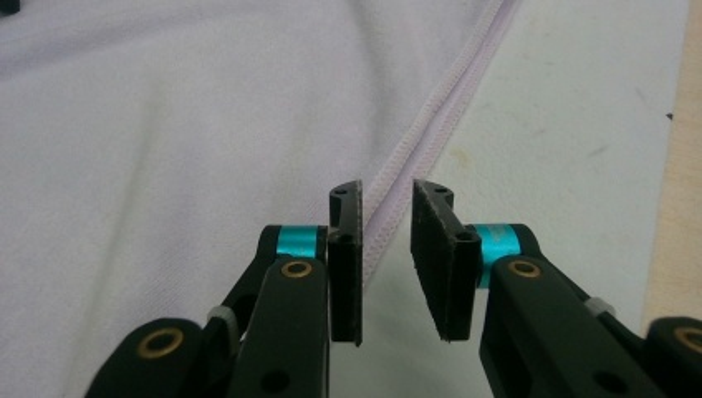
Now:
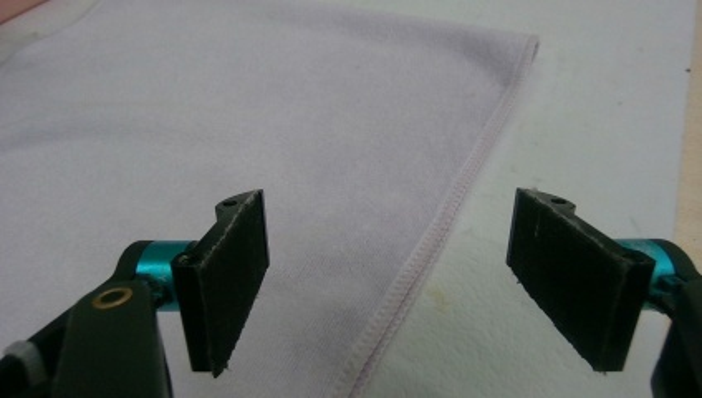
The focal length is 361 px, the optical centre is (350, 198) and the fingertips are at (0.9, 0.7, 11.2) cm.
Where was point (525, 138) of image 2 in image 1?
[536, 30]
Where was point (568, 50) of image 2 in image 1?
out of view
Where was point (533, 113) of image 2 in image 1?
[544, 10]
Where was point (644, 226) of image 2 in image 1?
[649, 95]
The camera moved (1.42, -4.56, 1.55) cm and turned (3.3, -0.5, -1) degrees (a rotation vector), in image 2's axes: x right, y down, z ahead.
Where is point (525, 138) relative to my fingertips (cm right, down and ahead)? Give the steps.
Same point in image 1: (536, 30)
Lens distortion: small
With the camera's turn undone = (536, 30) rotated by (-3.3, 0.5, 1) degrees = (538, 57)
Shift in y = 57 - 138 = -81 px
Pixels from centre = 57 - 198 = -141 px
Depth = (focal length × move down - pixels from centre × move ahead) / shift = (361 × (-4.56) - (-141) × 1.55) / (-81) = (-1646.16 - (-218.55)) / (-81) = -1427.61 / (-81) = 17.6 cm
Right of the camera = (x - centre x) × depth / focal length = (525 - 350) × 17.6 / 361 = 8.5 cm
Down from the camera = (y - centre y) × depth / focal length = (138 - 198) × 17.6 / 361 = -2.9 cm
From the fingertips = (right, down, depth) - fingertips = (8.5, -2.9, 17.6) - (0.9, 0.7, 11.2) = (7.6, -3.6, 6.4) cm
Would closing now pinch that exact spot? no
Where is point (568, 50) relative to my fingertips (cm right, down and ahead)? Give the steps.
Same point in image 1: out of view, so can't triangulate
Depth ≈ 21.8 cm
Right of the camera = (x - centre x) × depth / focal length = (568 - 350) × 21.8 / 361 = 13.2 cm
Down from the camera = (y - centre y) × depth / focal length = (50 - 198) × 21.8 / 361 = -8.9 cm
From the fingertips = (right, down, depth) - fingertips = (13.2, -8.9, 21.8) - (0.9, 0.7, 11.2) = (12.3, -9.6, 10.6) cm
Would closing now pinch that exact spot? no
